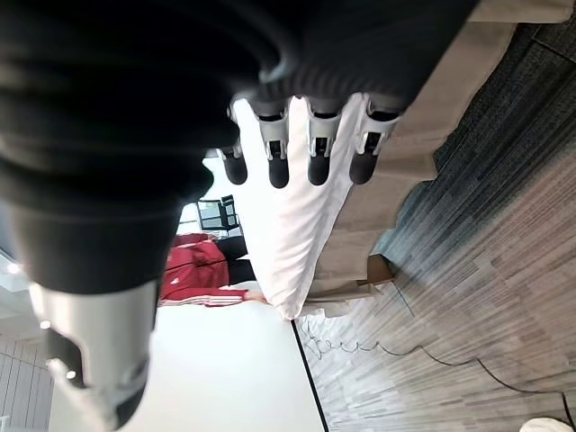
Estimate the distance from the camera to the point at 363,347. approx. 148.3 cm
Estimate the distance from the camera to the point at 291,136. approx. 47.2 cm
Estimate the distance from the camera to the point at 229,272. approx. 159.6 cm
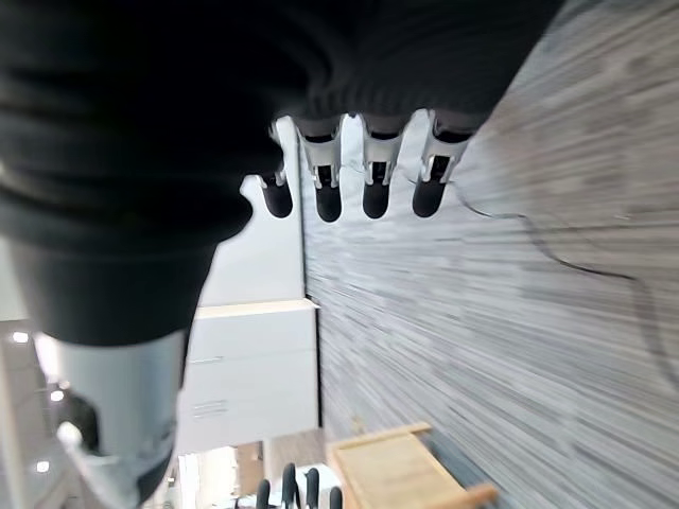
Estimate the distance from the camera to the point at 586,49. approx. 63.9 cm
Estimate the distance from the camera to the point at 648,334. approx. 59.2 cm
Estimate the distance from the camera to the point at 419,415. approx. 127.4 cm
